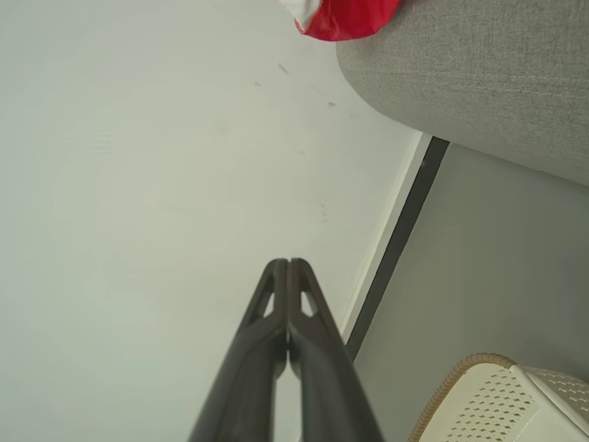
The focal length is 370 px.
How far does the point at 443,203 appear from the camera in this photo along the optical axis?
0.691 m

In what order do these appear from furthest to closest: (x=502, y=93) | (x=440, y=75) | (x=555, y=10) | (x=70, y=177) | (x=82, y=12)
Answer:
(x=70, y=177)
(x=82, y=12)
(x=440, y=75)
(x=502, y=93)
(x=555, y=10)

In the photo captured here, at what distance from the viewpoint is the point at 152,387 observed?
794 millimetres

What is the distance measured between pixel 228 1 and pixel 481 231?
52.5cm

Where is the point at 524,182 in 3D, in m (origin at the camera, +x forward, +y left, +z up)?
(0.535, -0.346, 0.058)

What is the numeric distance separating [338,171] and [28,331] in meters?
0.676

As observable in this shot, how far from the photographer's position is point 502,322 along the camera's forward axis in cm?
52.2

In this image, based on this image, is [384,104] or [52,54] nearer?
[384,104]

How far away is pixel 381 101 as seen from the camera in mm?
415

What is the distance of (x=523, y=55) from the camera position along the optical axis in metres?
0.188

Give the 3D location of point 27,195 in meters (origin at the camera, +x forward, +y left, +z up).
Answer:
(0.593, 0.433, 0.042)

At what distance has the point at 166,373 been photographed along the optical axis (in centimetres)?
78.5

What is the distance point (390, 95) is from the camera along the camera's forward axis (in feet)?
1.211

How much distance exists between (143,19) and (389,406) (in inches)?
31.89

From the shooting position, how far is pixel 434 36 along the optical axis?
256 mm

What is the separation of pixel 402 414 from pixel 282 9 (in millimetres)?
747

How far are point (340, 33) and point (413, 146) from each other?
412 mm

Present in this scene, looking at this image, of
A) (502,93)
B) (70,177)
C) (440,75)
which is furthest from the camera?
(70,177)

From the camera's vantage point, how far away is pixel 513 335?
50.0cm

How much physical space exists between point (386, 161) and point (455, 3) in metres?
0.458

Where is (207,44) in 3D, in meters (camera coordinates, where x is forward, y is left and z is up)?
(0.560, 0.126, 0.258)

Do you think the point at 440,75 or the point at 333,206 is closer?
the point at 440,75

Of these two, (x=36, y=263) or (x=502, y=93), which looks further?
(x=36, y=263)
